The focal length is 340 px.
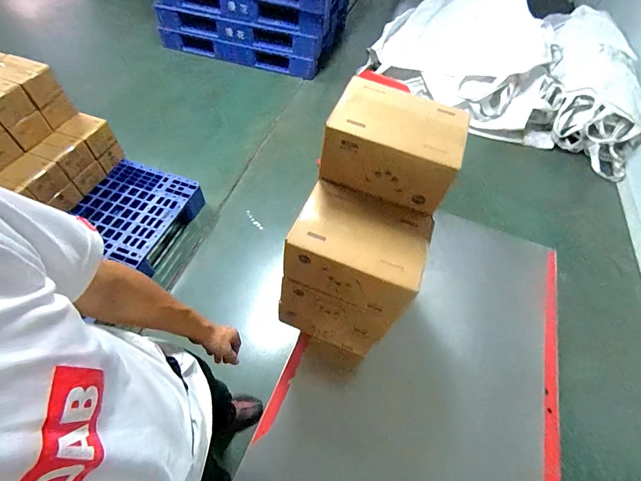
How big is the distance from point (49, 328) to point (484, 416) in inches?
33.47

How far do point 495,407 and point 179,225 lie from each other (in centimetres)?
154.3

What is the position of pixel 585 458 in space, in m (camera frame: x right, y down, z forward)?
(1.082, 0.888, 1.375)

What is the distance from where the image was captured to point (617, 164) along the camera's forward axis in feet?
6.865

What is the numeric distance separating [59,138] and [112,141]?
21.7 cm

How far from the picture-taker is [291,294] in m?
0.650

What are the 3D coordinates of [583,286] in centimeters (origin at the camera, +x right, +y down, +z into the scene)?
(156.2, 27.2, 199.8)

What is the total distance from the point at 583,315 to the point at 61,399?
2.373 meters

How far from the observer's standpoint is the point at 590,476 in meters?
1.320

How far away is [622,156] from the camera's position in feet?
6.806

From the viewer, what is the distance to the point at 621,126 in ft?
6.583

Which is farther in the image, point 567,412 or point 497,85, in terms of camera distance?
point 497,85

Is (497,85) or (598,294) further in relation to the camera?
(497,85)

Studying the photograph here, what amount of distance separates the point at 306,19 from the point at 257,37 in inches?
14.76

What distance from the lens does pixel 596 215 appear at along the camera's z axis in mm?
2107

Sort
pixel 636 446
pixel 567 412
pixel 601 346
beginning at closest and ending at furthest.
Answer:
pixel 636 446
pixel 567 412
pixel 601 346

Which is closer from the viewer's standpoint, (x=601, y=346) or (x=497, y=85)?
(x=601, y=346)

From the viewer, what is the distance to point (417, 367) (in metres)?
0.908

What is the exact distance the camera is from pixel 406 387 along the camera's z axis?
2.937ft

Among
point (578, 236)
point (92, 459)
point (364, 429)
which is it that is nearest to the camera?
point (92, 459)

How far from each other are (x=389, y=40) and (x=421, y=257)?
7.815 feet

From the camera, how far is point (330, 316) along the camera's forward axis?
665 millimetres

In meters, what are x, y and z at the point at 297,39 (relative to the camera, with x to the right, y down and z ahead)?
(-0.159, -1.414, 2.365)
